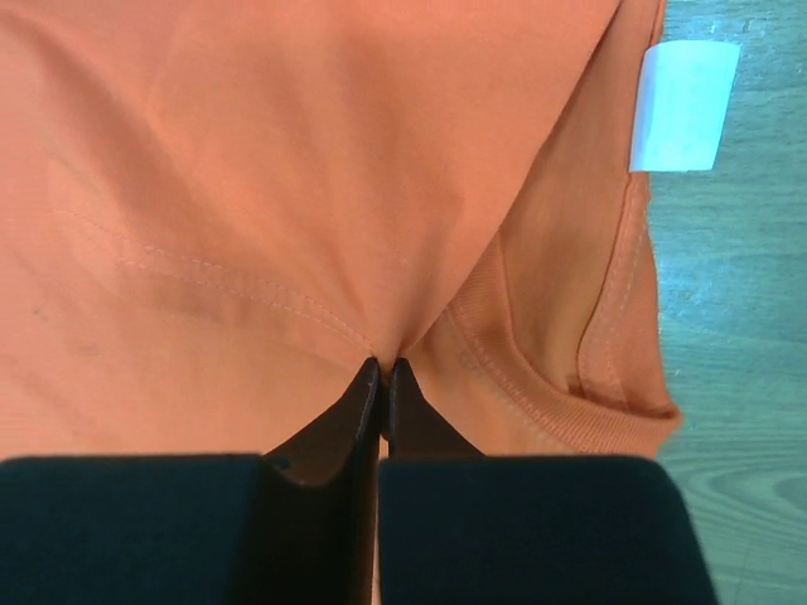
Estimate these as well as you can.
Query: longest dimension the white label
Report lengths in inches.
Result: Around 1.2 inches long.
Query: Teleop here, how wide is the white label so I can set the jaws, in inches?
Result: Approximately 0.8 inches.
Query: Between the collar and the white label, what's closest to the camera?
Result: The white label sits closer.
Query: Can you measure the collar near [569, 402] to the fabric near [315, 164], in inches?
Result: Roughly 4.2 inches in a straight line.
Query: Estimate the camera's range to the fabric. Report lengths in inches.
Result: The depth is 5.8 inches.
